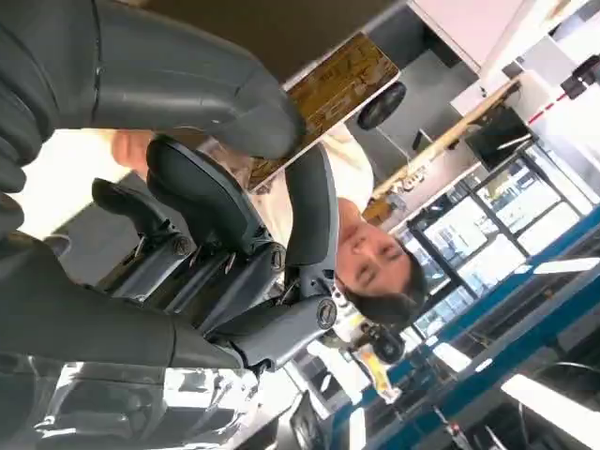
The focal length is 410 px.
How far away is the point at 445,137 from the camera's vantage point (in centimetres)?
264.3

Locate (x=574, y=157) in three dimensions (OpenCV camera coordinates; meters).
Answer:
(3.154, -0.782, 4.617)

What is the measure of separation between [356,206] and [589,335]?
3836 mm

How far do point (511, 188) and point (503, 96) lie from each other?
245.2cm

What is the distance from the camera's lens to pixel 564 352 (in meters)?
3.72

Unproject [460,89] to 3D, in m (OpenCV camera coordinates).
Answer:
(1.156, -0.974, 2.905)

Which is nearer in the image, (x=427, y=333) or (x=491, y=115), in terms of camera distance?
(x=491, y=115)

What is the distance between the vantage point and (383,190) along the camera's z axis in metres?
2.76

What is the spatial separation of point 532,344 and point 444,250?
4.859 feet

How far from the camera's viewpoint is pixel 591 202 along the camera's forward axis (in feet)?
15.20

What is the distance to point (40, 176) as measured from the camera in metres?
0.55

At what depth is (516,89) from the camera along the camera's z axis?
2.72m

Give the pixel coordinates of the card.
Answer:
[325, 89]

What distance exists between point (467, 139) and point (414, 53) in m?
0.74

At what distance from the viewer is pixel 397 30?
2493mm

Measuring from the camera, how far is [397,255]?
80.0 cm

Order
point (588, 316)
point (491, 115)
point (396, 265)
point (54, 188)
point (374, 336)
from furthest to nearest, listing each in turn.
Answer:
point (588, 316)
point (491, 115)
point (374, 336)
point (396, 265)
point (54, 188)

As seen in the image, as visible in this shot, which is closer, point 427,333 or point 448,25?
point 448,25
